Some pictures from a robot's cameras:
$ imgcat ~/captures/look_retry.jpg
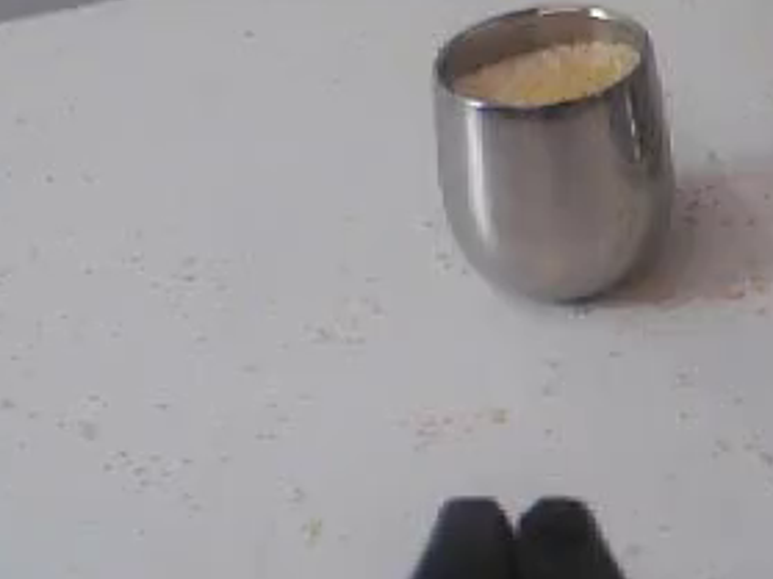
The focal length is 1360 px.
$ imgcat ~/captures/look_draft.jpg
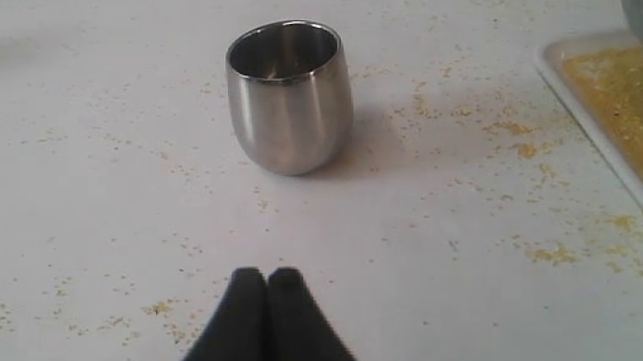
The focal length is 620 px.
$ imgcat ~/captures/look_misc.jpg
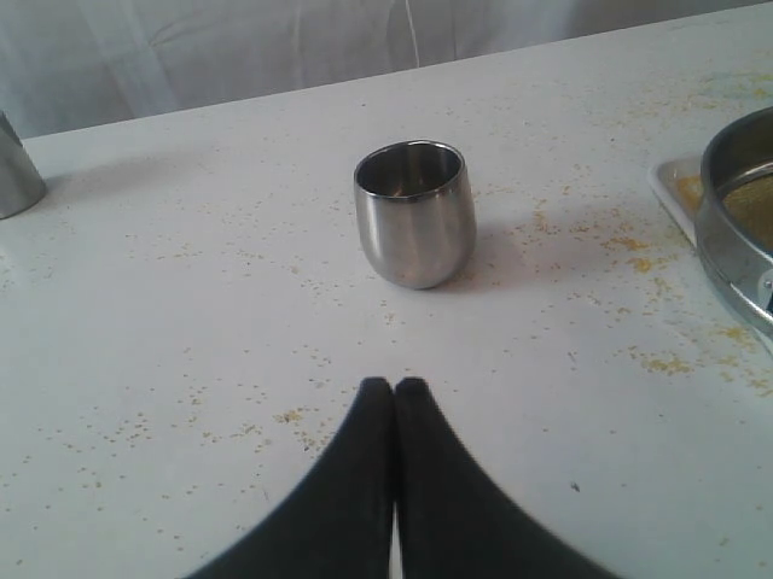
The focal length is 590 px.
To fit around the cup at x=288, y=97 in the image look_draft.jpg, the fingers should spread 2.7 inches.
